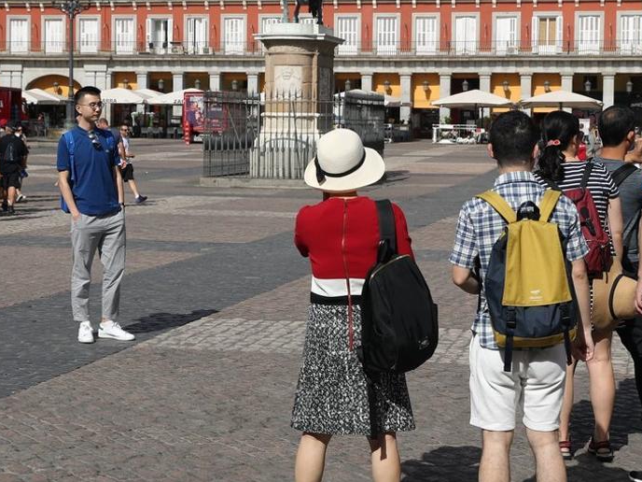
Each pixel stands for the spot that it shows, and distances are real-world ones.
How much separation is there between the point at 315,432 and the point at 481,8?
60755 millimetres

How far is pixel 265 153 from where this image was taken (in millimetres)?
25886

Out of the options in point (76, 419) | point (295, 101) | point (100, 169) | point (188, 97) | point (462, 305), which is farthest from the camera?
point (188, 97)

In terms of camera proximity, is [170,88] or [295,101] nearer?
[295,101]

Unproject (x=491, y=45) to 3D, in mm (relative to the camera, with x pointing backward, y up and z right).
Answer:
(-63696, 10151, 8845)

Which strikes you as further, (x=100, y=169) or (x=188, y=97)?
(x=188, y=97)

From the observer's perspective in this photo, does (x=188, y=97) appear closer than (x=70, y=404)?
No

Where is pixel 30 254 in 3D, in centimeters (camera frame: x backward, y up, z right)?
(-1382, -15, -324)

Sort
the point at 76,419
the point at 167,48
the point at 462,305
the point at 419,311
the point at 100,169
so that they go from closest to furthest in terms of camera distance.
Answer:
the point at 419,311 → the point at 76,419 → the point at 100,169 → the point at 462,305 → the point at 167,48

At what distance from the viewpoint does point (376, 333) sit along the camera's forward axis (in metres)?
4.35

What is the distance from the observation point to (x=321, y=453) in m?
4.65

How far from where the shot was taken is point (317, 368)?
183 inches

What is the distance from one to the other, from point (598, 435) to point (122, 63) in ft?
212

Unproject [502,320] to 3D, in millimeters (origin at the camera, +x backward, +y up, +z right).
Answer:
(-4364, -282, 642)

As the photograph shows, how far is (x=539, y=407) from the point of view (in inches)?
177

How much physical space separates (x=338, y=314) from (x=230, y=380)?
9.72 ft

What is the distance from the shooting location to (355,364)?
15.1ft

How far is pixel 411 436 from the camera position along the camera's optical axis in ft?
20.5

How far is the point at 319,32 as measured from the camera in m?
25.3

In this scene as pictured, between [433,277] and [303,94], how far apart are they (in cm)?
1385

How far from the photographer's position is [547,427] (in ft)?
14.8

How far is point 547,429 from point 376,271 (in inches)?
34.2

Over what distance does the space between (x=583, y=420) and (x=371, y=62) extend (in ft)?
196
